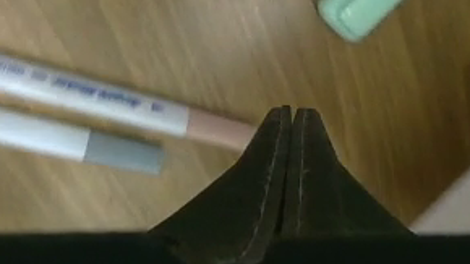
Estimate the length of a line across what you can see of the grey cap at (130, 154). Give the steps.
Actual size ≈ 2.9 cm
Edges: (89, 145), (161, 161)
Apparent size = sqrt((161 - 89)^2 + (161 - 145)^2) = 74 px
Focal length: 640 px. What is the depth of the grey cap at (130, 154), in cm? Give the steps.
Depth = focal length * actual size / apparent size = 640 * 2.9 / 74 = 25.1 cm
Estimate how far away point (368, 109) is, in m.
0.284
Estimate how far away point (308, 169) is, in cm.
10.4
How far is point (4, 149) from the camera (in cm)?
24.6
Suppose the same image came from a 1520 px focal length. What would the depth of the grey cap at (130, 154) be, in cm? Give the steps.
Depth = focal length * actual size / apparent size = 1520 * 2.9 / 74 = 59.6 cm
